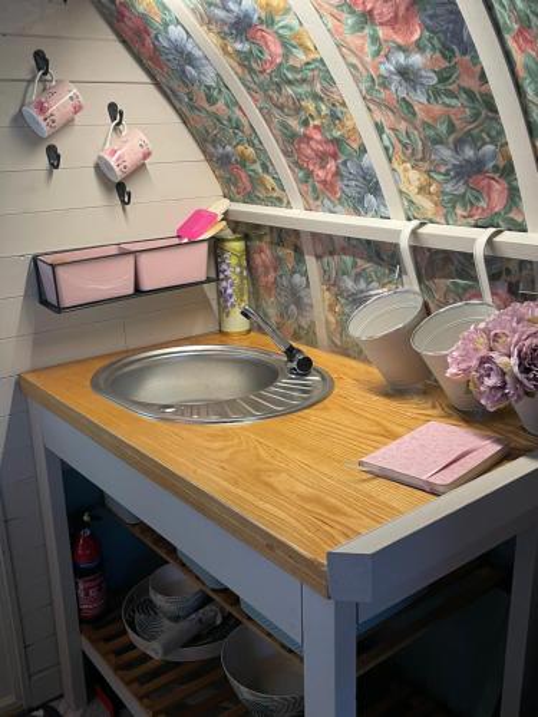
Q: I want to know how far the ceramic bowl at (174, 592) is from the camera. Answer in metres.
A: 2.82 metres.
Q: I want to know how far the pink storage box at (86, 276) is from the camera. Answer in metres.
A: 2.58 metres.
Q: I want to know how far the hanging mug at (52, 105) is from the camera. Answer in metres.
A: 2.52 metres.
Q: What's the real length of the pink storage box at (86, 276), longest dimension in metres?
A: 0.21 metres.
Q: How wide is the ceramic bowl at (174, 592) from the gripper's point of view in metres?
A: 0.13 metres.
